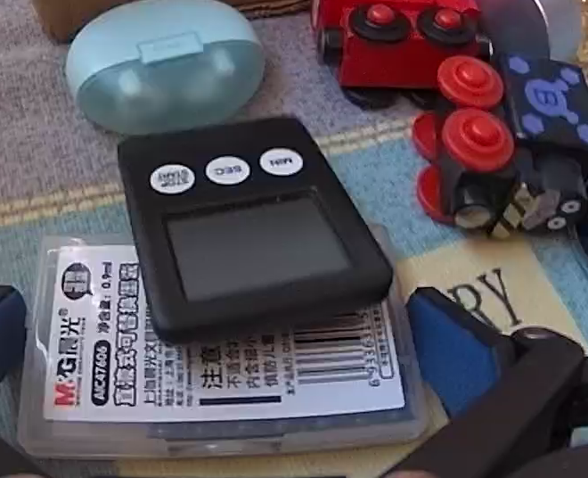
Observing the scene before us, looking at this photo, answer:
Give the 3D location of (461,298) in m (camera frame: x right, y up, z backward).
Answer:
(0.043, -0.016, -0.169)

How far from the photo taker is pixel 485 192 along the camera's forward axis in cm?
16.5

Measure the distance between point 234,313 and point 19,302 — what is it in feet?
0.153

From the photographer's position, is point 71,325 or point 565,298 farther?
point 565,298

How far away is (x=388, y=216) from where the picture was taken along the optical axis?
0.593 feet

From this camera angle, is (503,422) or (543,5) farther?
(543,5)

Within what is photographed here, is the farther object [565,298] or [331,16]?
[331,16]

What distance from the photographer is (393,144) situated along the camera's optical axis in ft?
0.643

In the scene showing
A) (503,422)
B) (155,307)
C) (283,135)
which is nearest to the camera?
(503,422)

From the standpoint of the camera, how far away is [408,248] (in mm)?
176

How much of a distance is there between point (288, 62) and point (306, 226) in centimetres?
8.3

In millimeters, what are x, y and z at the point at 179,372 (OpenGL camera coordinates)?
(-24, -29, -138)

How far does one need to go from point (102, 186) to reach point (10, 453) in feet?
0.394

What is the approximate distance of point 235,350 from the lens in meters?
0.142

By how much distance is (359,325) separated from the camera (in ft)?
0.483

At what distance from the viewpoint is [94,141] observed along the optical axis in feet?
0.609

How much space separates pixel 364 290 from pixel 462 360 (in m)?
0.027

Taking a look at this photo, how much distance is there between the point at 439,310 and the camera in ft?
0.444

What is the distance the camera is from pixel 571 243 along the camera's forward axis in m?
0.182

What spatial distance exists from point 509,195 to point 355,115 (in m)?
0.059

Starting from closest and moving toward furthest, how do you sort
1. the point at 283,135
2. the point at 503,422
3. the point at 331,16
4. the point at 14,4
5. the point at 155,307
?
the point at 503,422 → the point at 155,307 → the point at 283,135 → the point at 331,16 → the point at 14,4

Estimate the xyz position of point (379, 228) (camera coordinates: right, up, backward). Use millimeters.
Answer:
(23, 2, -176)

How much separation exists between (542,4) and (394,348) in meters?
0.113
